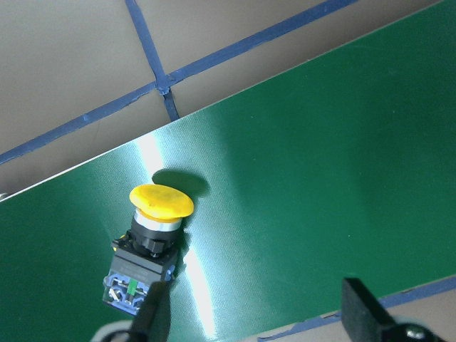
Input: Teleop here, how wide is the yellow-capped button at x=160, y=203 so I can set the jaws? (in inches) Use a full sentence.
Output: A grasp on the yellow-capped button at x=160, y=203 requires a jaw opening of about 0.9in.
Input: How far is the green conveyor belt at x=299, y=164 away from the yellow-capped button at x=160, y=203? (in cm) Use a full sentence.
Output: The direct distance between the green conveyor belt at x=299, y=164 and the yellow-capped button at x=160, y=203 works out to 8.8cm.
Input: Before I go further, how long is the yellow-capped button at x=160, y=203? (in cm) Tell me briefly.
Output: The length of the yellow-capped button at x=160, y=203 is about 4.1cm.
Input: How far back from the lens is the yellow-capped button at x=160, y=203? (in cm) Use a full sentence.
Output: The yellow-capped button at x=160, y=203 appears at a camera distance of 20.2cm.
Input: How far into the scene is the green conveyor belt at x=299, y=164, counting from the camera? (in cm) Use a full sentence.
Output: The green conveyor belt at x=299, y=164 appears at a camera distance of 20.2cm.
